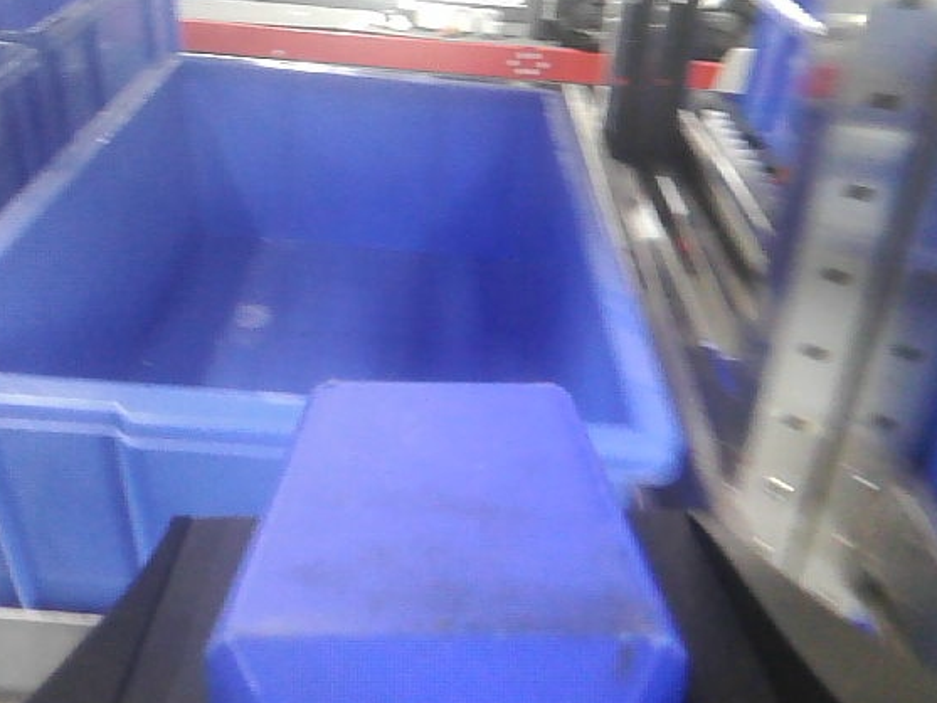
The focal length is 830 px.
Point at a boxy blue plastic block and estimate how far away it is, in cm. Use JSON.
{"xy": [444, 606], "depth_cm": 7.1}
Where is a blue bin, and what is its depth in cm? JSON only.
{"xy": [258, 232], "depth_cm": 80.2}
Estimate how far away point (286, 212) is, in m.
0.793
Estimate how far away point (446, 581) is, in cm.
7.4
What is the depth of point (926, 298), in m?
0.485
